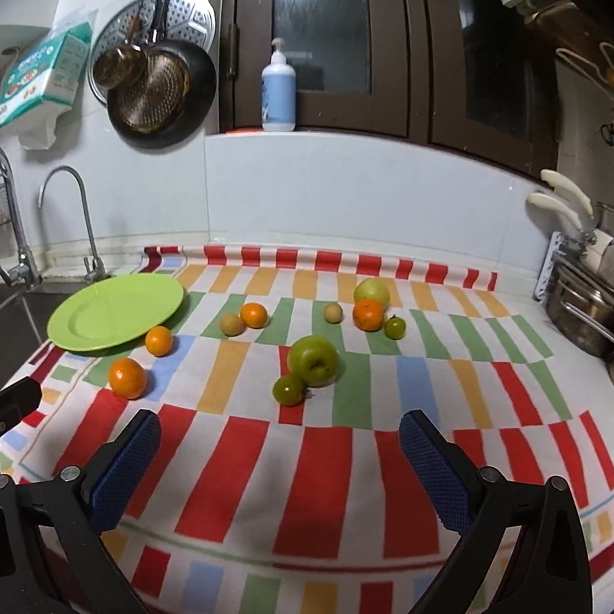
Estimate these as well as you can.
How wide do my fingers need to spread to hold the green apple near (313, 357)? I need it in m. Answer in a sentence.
The width across the green apple near (313, 357) works out to 0.050 meters.
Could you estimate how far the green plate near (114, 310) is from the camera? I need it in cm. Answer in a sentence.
The estimated depth of the green plate near (114, 310) from the camera is 39.1 centimeters.
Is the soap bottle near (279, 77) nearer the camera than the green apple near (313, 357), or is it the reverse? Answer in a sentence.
In the comparison between the soap bottle near (279, 77) and the green apple near (313, 357), the closer to the camera is the green apple.
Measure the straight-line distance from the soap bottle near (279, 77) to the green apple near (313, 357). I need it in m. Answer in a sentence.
Taking depth into account, the soap bottle near (279, 77) and the green apple near (313, 357) are 0.449 meters apart.
